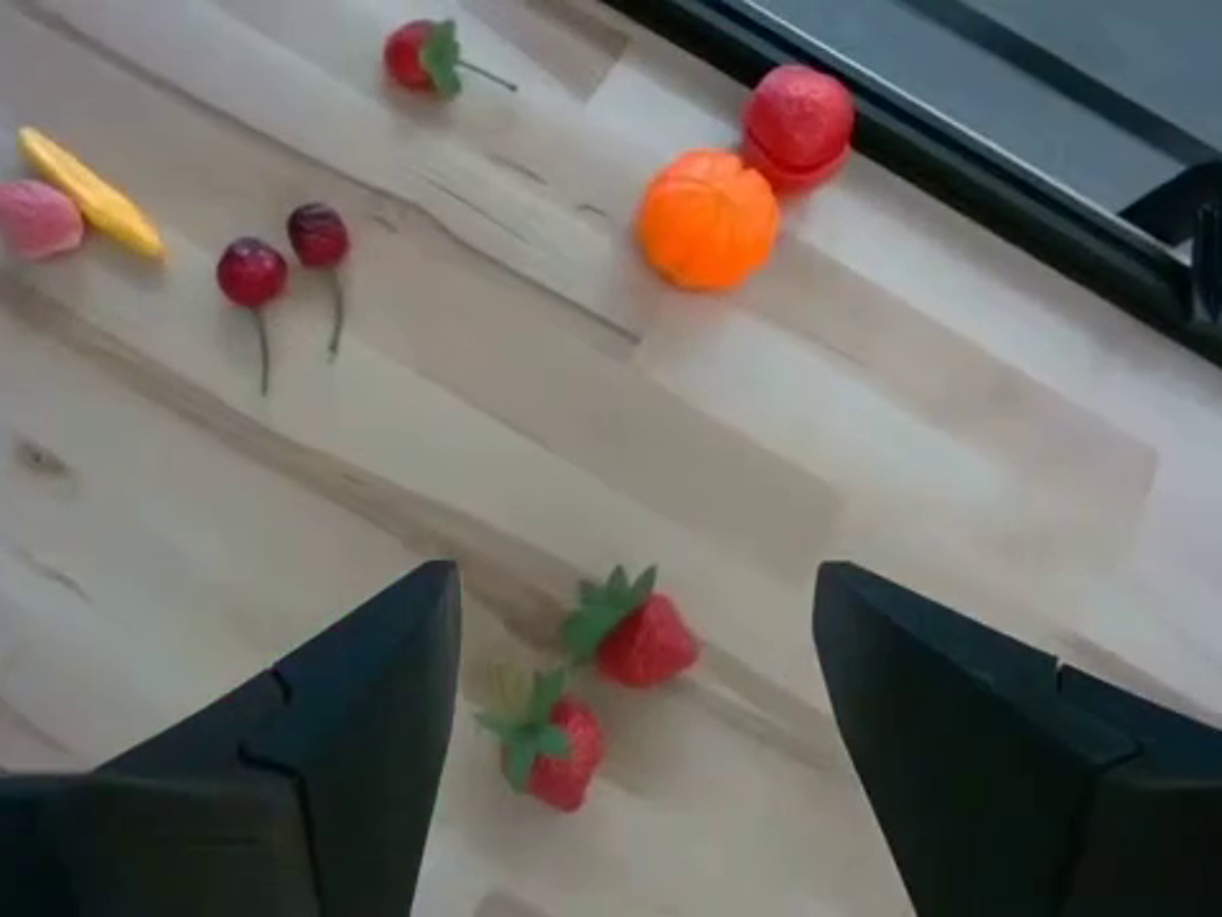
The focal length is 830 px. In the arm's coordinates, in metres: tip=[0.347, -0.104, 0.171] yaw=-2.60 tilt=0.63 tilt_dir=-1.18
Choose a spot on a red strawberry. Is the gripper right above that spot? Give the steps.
Red strawberry: at (423, 49)
Where the gripper would land: (558, 645)
Offset right in the picture ≈ -0.054 m
Offset up in the picture ≈ 0.219 m
Picture right, in the arm's axes = (cos(yaw), sin(yaw)) = (cos(-2.60), sin(-2.60)) = (-0.857, -0.516)
Picture up, in the arm's axes = (-sin(yaw), cos(yaw)) = (0.516, -0.857)
Move = offset right × picture right + offset up × picture up = -0.054 × (-0.857, -0.516) + 0.219 × (0.516, -0.857) = (0.159, -0.160) m
Target = tip + move = (0.347, -0.104) + (0.159, -0.160) = (0.506, -0.264) m
Length of the move = √(0.159² + (-0.160)²) = 0.226 m
Lined up (within 0.02 m)? 0.226 ≥ 0.02, so no
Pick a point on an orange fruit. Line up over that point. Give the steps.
Orange fruit: at (706, 220)
Where the gripper would land: (558, 645)
Offset right in the picture ≈ 0.050 m
Offset up in the picture ≈ 0.147 m
Picture right, in the arm's axes = (cos(yaw), sin(yaw)) = (cos(-2.60), sin(-2.60)) = (-0.857, -0.516)
Picture up, in the arm's axes = (-sin(yaw), cos(yaw)) = (0.516, -0.857)
Move = offset right × picture right + offset up × picture up = 0.050 × (-0.857, -0.516) + 0.147 × (0.516, -0.857) = (0.033, -0.152) m
Target = tip + move = (0.347, -0.104) + (0.033, -0.152) = (0.380, -0.256) m
Length of the move = √(0.033² + (-0.152)²) = 0.156 m
Lined up before moving (within 0.02 m)? 0.156 ≥ 0.02, so no
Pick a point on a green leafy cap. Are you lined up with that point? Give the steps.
Green leafy cap: at (612, 599)
Where the gripper would land: (558, 645)
Offset right in the picture ≈ 0.017 m
Offset up in the picture ≈ 0.014 m
Picture right, in the arm's axes = (cos(yaw), sin(yaw)) = (cos(-2.60), sin(-2.60)) = (-0.857, -0.516)
Picture up, in the arm's axes = (-sin(yaw), cos(yaw)) = (0.516, -0.857)
Move = offset right × picture right + offset up × picture up = 0.017 × (-0.857, -0.516) + 0.014 × (0.516, -0.857) = (-0.007, -0.021) m
Target = tip + move = (0.347, -0.104) + (-0.007, -0.021) = (0.340, -0.125) m
Length of the move = √((-0.007)² + (-0.021)²) = 0.022 m
Lined up (within 0.02 m)? 0.022 ≥ 0.02, so no
